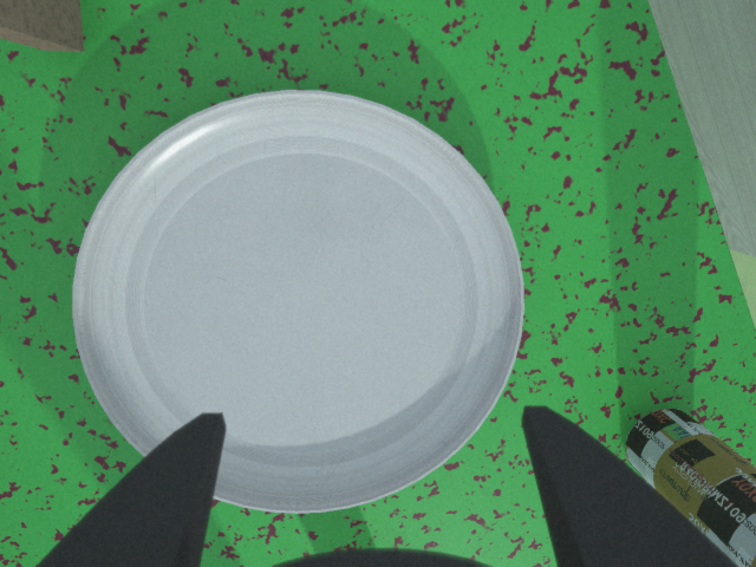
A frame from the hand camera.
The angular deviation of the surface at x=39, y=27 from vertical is 0°.
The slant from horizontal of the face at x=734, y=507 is 90°.
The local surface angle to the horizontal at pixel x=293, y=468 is 21°.
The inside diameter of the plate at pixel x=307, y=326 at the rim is 25 cm.
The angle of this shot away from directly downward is 18°.
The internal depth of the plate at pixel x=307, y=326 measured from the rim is 2 cm.
